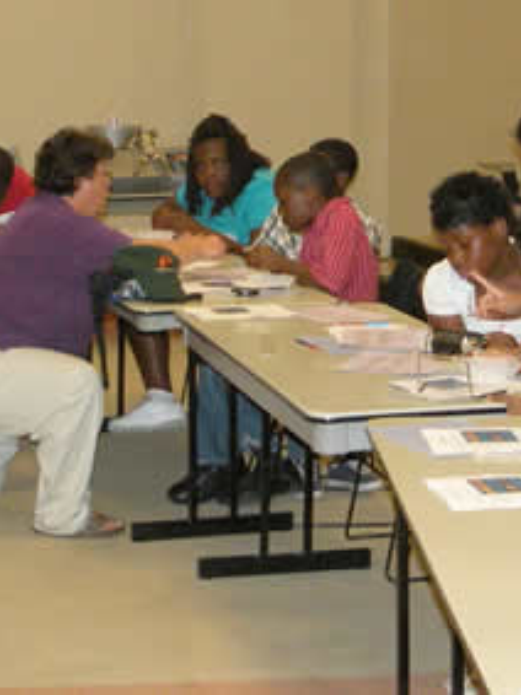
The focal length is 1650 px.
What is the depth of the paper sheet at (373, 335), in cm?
486.7
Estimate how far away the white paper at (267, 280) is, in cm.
603.9
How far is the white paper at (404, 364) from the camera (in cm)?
449.6
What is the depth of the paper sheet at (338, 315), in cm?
540.6
